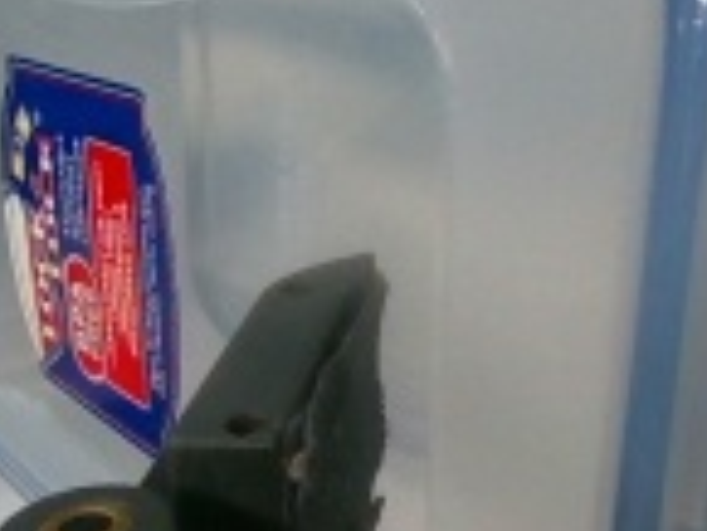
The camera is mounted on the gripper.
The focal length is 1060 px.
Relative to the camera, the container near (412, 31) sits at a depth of 9 centimeters.
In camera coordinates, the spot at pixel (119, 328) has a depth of 18 centimeters.
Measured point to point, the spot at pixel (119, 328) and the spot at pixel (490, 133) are 11 centimeters apart.
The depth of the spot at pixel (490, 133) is 9 centimeters.
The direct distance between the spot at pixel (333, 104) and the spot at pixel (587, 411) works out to 4 centimeters.
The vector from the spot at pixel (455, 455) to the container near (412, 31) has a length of 4 centimeters.
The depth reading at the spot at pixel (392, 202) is 10 centimeters.
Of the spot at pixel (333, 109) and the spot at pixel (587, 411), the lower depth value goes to the spot at pixel (587, 411).
